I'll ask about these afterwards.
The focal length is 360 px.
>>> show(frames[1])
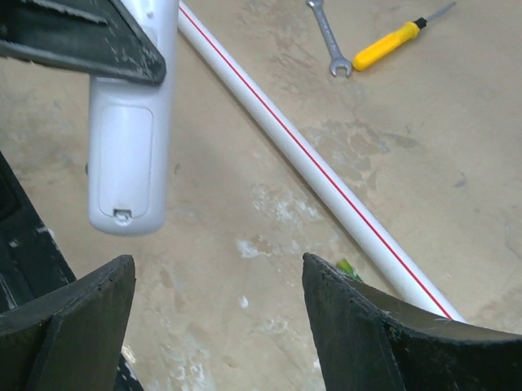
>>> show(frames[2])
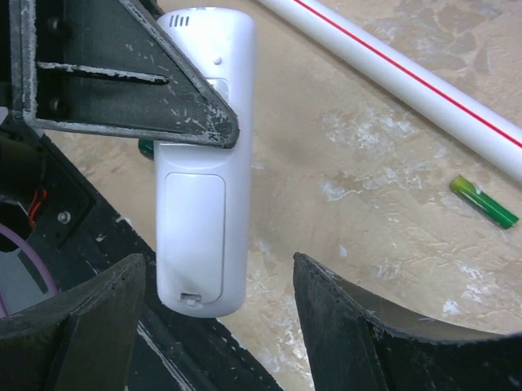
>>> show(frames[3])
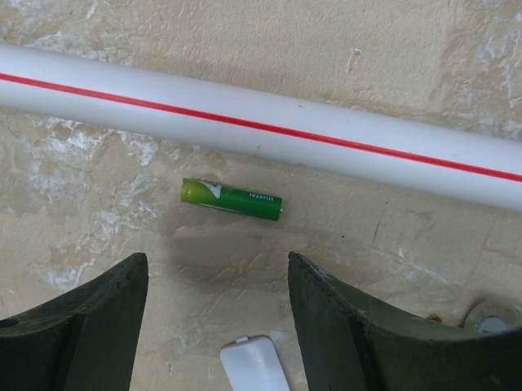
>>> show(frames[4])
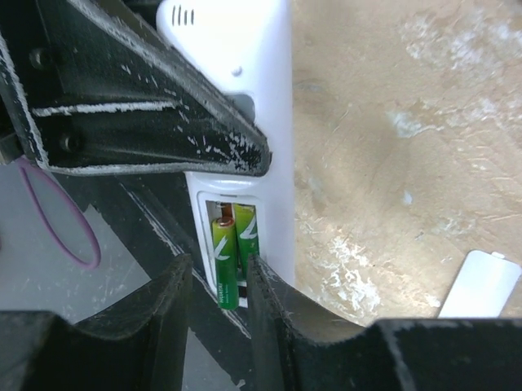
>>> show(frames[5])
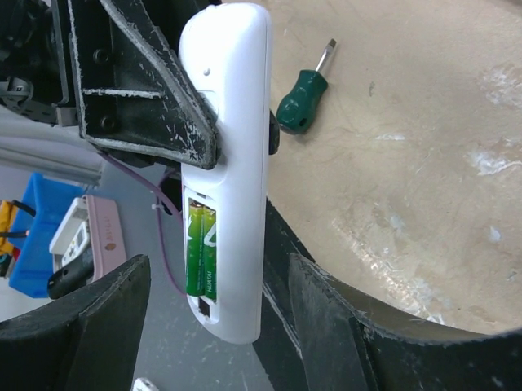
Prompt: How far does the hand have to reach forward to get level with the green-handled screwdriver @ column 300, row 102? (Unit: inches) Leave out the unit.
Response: 8.2

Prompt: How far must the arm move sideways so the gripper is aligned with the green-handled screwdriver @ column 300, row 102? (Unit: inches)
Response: right by 3.0

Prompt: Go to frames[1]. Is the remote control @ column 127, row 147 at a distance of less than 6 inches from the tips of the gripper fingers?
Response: Yes.

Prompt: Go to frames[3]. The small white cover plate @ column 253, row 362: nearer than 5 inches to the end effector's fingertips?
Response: Yes.

